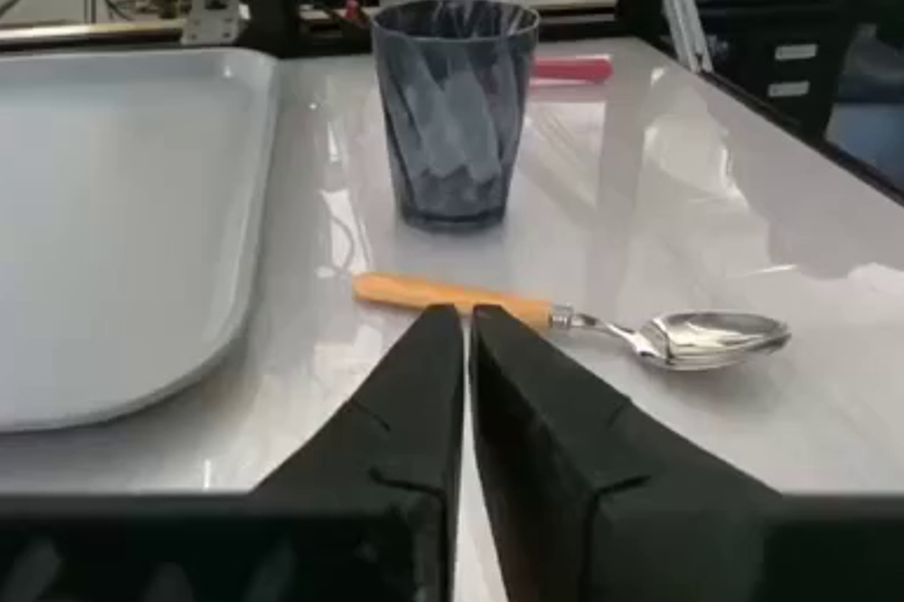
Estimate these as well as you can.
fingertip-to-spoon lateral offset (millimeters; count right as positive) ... 102
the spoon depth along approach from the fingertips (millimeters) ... 155
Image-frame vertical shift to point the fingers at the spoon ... down
